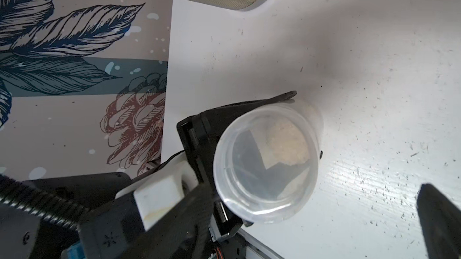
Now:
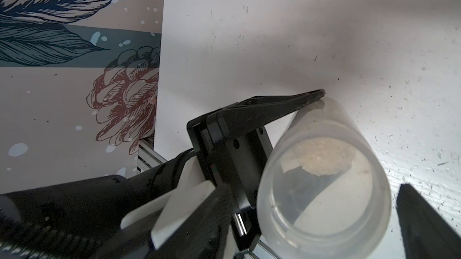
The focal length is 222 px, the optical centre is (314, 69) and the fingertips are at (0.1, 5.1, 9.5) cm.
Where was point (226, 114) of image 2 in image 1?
[208, 113]
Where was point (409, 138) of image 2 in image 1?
[384, 134]
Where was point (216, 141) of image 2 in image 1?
[200, 137]
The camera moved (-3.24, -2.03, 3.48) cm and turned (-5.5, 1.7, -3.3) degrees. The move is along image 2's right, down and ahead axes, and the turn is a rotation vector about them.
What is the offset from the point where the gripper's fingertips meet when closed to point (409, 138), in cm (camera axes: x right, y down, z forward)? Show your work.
Same point in image 1: (384, 134)
Lens distortion: small
Corrected for the turn = (384, 134) rotated by (5.5, -1.7, 3.3) degrees = (372, 115)
Disparity in x = 372 - 409 = -37 px
Pixels from centre = 372 - 314 = 58 px
Depth = (focal length * move right - pixels from centre * move ahead) / disparity = (222 * (-3.24) - 58 * 3.48) / (-37) = (-719.28 - 201.84) / (-37) = -921.12 / (-37) = 24.9 cm
Right of the camera ≈ 10.7 cm
Down from the camera ≈ 7.3 cm
Offset = (right, down, depth) - fingertips = (10.7, 7.3, 24.9) - (0.1, 5.1, 9.5) = (10.6, 2.2, 15.4) cm
Between the fingers? no
